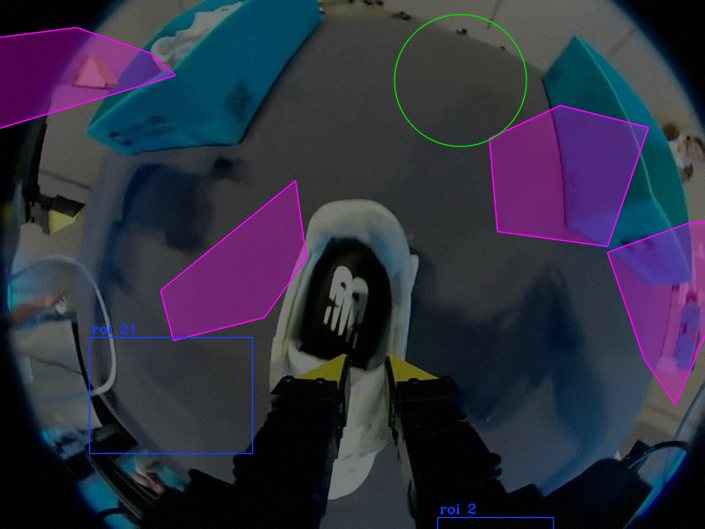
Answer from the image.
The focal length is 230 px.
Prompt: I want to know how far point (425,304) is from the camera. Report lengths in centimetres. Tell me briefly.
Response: It's about 21.0 cm away.

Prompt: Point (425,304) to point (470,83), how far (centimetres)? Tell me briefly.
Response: Around 29.9 cm, point to point.

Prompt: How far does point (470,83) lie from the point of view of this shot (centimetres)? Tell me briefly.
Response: Around 21.4 cm.

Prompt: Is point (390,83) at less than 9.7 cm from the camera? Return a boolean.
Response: False

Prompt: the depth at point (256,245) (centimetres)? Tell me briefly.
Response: About 21.4 cm from the camera.

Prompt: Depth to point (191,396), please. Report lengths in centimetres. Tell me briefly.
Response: Estimated at 21.1 cm.

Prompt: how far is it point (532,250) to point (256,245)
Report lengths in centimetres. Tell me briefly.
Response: Around 29.4 cm.

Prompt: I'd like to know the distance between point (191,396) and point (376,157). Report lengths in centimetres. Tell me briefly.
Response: Somewhere around 37.8 cm.

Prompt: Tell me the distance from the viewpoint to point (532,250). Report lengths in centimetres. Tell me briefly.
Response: 20.9 cm or so.

